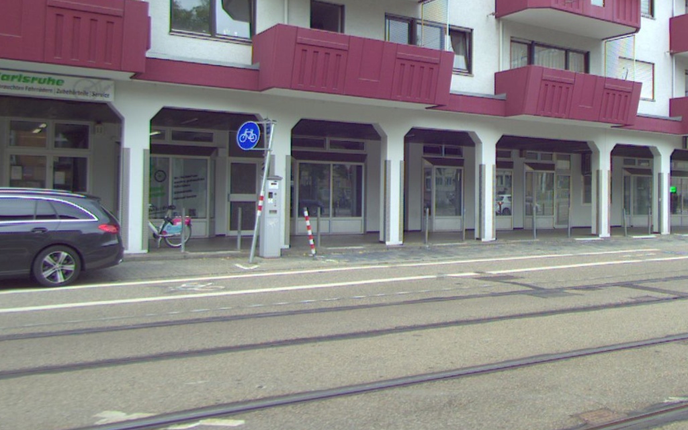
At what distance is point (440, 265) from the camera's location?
12.7 metres

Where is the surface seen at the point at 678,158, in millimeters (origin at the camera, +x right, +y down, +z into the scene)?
(15956, -2582, 30456)

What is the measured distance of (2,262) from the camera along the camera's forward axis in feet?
34.0

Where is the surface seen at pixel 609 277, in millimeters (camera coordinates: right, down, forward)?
(4387, 1001, 10738)

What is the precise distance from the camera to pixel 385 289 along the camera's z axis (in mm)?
9379

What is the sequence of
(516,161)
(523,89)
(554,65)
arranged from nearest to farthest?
(523,89), (554,65), (516,161)

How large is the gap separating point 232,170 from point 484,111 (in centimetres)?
737

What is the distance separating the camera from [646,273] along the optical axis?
449 inches

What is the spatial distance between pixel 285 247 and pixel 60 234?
18.0 ft

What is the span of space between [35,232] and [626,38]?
62.1 feet

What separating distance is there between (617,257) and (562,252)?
4.81 feet

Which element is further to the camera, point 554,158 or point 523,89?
point 554,158

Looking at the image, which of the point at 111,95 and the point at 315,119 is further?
the point at 315,119

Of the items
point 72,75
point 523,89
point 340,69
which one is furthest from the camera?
point 523,89

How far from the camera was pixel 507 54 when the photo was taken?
63.3 ft

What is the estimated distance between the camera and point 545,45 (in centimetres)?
2010

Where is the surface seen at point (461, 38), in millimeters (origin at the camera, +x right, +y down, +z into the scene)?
(3370, -4826, 18391)

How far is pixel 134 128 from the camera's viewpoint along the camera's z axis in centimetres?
1386

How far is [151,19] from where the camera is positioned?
13904 millimetres

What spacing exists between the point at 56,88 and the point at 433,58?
8.29 m

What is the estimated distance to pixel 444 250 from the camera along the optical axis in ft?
51.4

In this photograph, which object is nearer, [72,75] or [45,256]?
[45,256]

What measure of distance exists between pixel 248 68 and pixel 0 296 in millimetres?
7142
